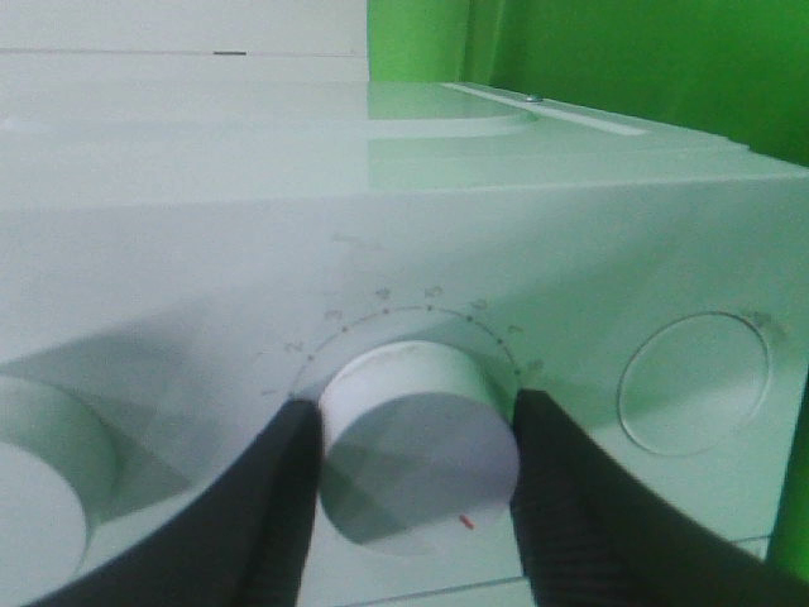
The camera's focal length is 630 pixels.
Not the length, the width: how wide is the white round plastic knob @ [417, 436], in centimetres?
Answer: 3.2 cm
